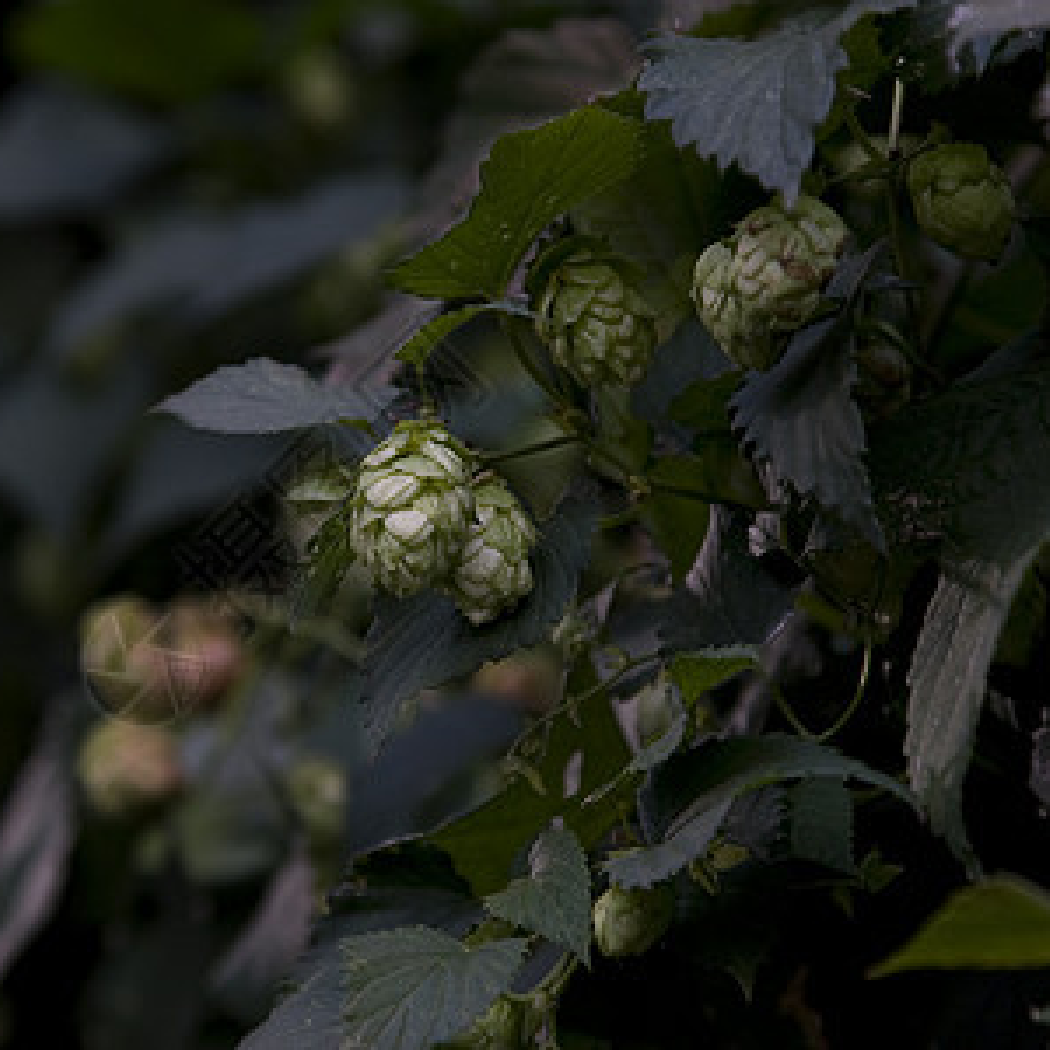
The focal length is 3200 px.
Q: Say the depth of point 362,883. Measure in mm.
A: 697 millimetres, roughly.
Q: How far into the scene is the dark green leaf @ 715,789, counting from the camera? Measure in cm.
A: 62.1 centimetres.
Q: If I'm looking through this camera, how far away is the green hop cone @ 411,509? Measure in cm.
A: I'd say 61.7 centimetres.
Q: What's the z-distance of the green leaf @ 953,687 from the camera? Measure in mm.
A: Close to 594 millimetres.
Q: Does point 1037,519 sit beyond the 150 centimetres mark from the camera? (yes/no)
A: No
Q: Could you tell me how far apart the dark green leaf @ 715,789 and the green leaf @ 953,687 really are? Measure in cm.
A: They're about 5.3 centimetres apart.
